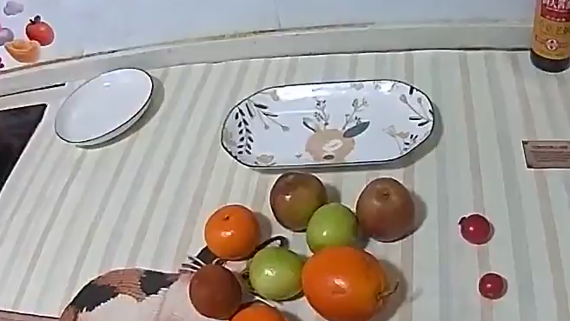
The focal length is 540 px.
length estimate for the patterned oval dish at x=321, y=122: 0.281 m
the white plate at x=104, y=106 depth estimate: 0.799 m
